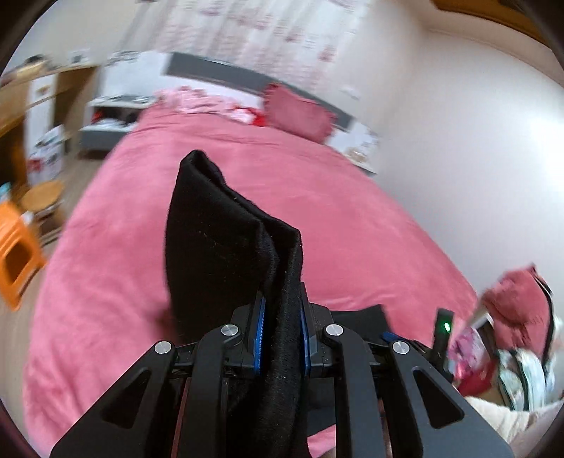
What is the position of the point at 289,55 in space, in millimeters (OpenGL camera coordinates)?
(60, 1536, -1385)

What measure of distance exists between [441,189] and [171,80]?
2.44 metres

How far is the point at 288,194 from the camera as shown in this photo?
2.392ft

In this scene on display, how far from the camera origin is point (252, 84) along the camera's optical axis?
1458 mm

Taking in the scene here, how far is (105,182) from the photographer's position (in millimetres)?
408

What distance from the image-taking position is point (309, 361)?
6.3 cm

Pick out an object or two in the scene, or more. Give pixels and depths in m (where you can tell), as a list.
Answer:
- pink bedspread [317, 197]: 0.819 m
- pants [226, 247]
- red pillow [300, 113]: 1.637 m
- orange stool [14, 257]

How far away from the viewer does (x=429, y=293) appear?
0.65 metres

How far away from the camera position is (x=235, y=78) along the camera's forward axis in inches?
54.29

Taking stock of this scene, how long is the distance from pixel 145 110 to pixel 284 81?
119.5cm

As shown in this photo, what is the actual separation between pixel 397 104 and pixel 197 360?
278.3 centimetres

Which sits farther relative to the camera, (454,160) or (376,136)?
(376,136)

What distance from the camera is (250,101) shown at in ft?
5.10

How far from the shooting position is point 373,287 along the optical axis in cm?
53.0

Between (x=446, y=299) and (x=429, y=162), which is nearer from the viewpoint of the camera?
(x=446, y=299)

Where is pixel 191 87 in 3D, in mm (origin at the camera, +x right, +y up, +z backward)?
(-711, 1143, -1292)

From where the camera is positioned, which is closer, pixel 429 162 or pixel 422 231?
pixel 422 231

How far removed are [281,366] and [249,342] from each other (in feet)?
0.05
